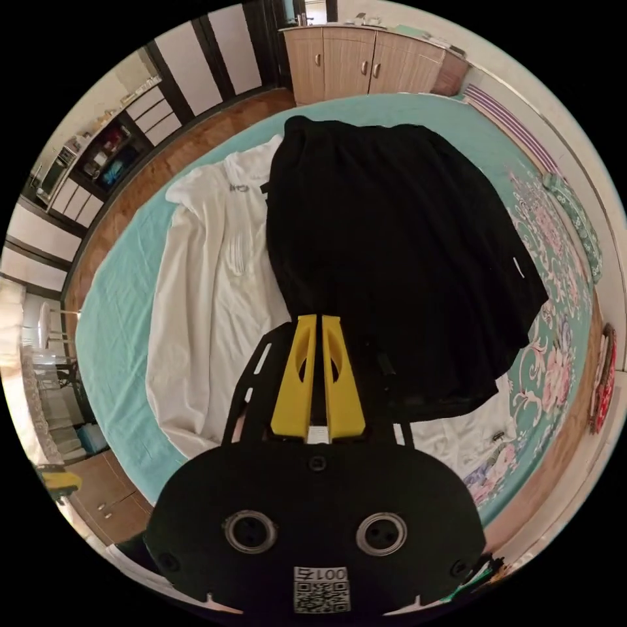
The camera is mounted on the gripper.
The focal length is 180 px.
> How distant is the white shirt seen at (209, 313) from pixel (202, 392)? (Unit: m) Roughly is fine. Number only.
0.12
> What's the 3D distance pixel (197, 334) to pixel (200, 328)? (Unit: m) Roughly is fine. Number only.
0.01
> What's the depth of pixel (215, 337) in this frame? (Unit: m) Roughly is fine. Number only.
0.26
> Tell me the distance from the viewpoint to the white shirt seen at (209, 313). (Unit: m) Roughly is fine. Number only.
0.25
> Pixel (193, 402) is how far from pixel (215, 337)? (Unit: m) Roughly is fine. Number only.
0.11
